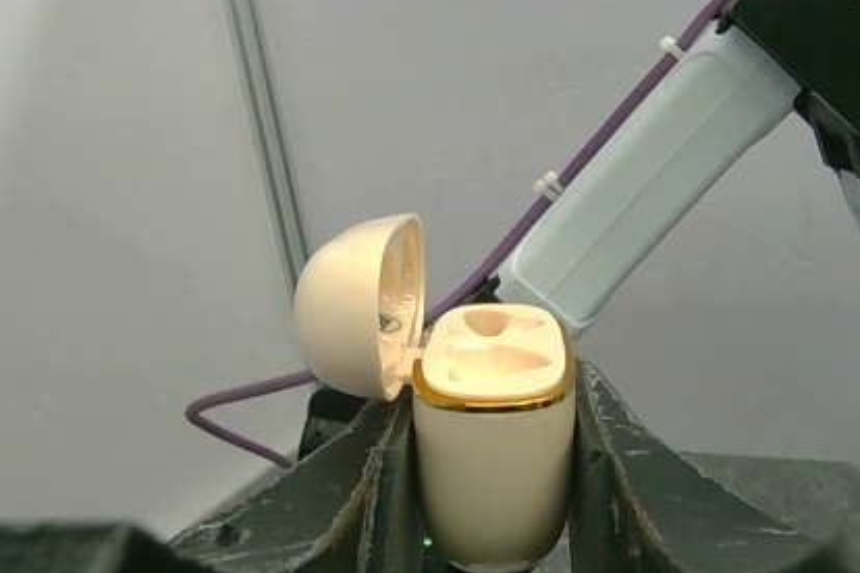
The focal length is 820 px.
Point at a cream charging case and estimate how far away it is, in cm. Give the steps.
Location: (491, 372)
Opposite edges: (351, 229), (562, 522)
Size in pixels = sqrt((562 - 351)**2 + (522 - 229)**2) = 361 px
Real size ~ 5.0 cm
Distance = focal length * real size / size in pixels = 820 * 5.0 / 361 = 11.4 cm
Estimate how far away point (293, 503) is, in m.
0.086
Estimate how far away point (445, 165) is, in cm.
91.5
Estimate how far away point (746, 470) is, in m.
0.788
